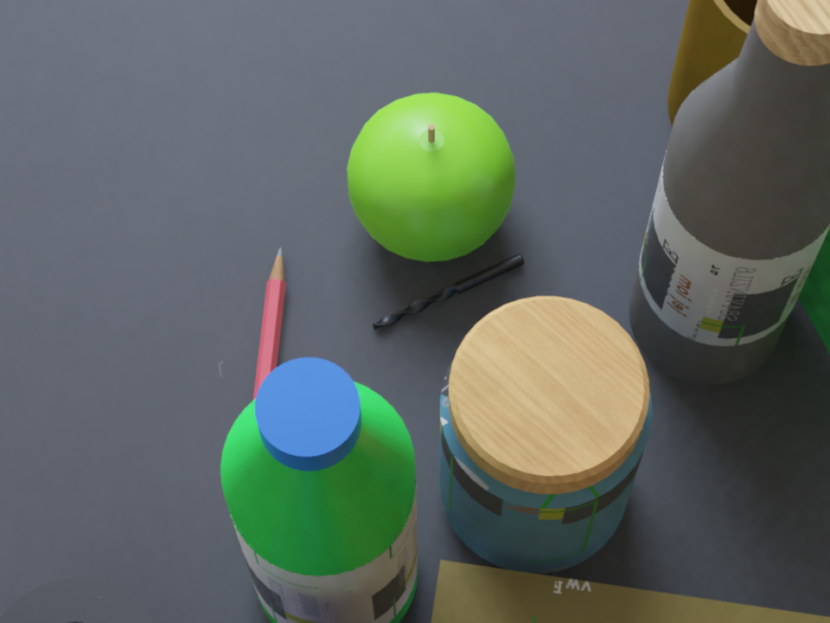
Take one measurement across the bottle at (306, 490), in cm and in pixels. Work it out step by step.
Real size ~ 5.9 cm
Endpoints: (223, 490), (415, 490)
Apparent size = 415 - 223 = 192 px
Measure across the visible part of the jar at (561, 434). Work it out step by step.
Real size ~ 6.9 cm
Endpoints: (440, 432), (648, 437)
Apparent size = sqrt((648 - 440)**2 + (437 - 432)**2) = 208 px
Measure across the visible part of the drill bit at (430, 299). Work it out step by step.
Real size ~ 6.5 cm
Endpoints: (373, 326), (522, 258)
Apparent size = sqrt((522 - 373)**2 + (326 - 258)**2) = 164 px
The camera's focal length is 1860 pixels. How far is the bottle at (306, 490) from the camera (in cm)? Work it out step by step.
Distance from the camera = focal length * real size / apparent size = 1860 * 5.9 / 192 = 57.2 cm
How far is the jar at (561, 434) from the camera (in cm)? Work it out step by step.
Distance from the camera = focal length * real size / apparent size = 1860 * 6.9 / 208 = 61.7 cm
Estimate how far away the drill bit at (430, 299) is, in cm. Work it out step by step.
Distance from the camera = focal length * real size / apparent size = 1860 * 6.5 / 164 = 73.7 cm
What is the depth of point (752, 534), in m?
0.695
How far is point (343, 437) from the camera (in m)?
0.524
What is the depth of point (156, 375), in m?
0.722
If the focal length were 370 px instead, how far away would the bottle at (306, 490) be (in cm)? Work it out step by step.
Distance from the camera = focal length * real size / apparent size = 370 * 5.9 / 192 = 11.4 cm
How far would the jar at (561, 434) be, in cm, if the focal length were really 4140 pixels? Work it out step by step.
Distance from the camera = focal length * real size / apparent size = 4140 * 6.9 / 208 = 137.3 cm
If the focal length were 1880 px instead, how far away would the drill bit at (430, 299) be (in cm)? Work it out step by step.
Distance from the camera = focal length * real size / apparent size = 1880 * 6.5 / 164 = 74.5 cm
